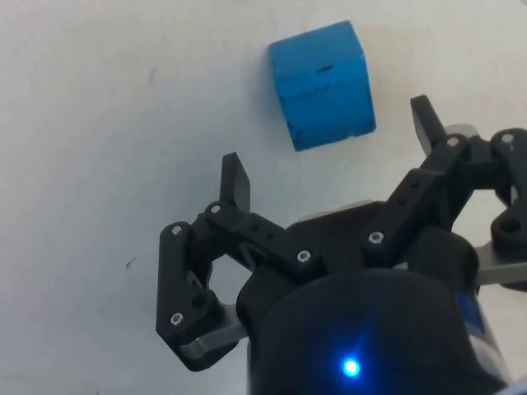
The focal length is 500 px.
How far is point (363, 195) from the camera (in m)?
0.387
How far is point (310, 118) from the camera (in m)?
0.283
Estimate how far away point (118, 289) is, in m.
0.450
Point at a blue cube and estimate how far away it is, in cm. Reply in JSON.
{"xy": [319, 65], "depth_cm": 26.6}
